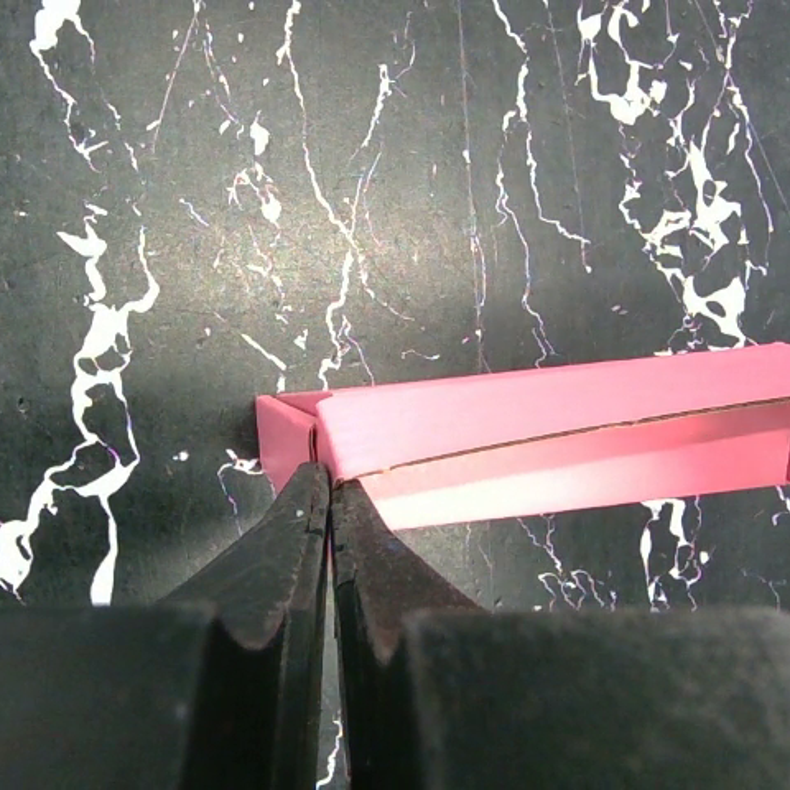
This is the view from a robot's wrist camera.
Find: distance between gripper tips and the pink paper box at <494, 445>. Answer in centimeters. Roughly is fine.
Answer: 4
